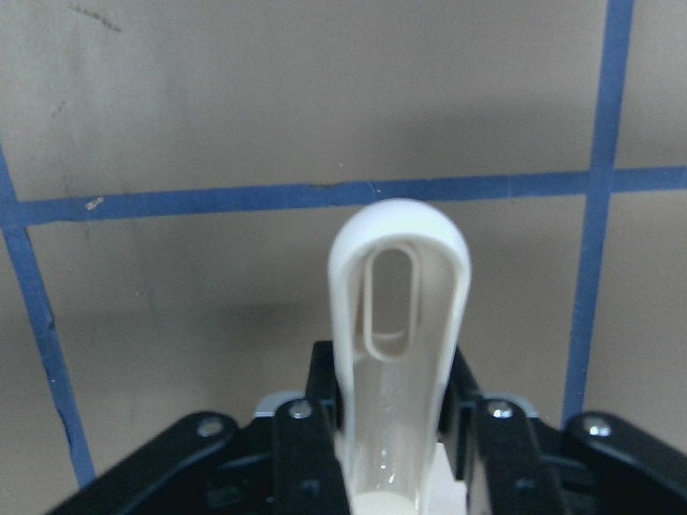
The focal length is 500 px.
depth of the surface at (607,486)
10.0 centimetres.
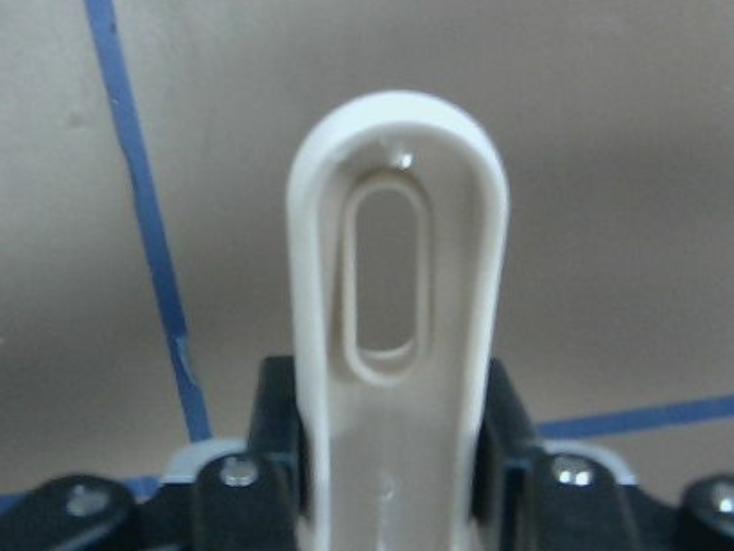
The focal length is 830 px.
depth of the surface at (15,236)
32.8 centimetres.
